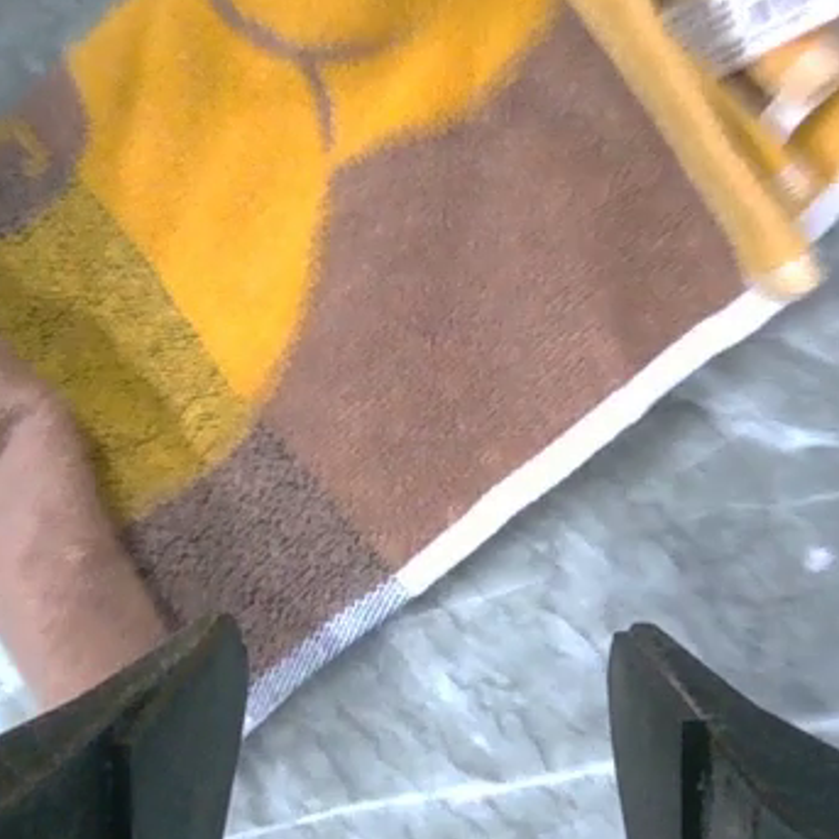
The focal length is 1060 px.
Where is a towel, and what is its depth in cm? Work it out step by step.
Position in the image: (321, 236)
Edge pixels: (71, 48), (467, 555)
Size in the image = sqrt((467 - 71)^2 + (555 - 48)^2) = 643 px
Physical size ≈ 13.0 cm
Distance = focal length * physical size / size in the image = 1060 * 13.0 / 643 = 21.4 cm
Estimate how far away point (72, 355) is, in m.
0.219
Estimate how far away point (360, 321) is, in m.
0.212
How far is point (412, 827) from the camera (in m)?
0.237
